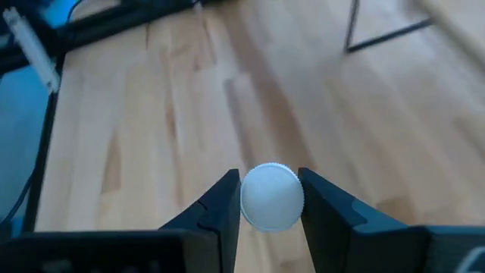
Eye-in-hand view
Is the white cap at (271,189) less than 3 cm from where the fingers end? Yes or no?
yes
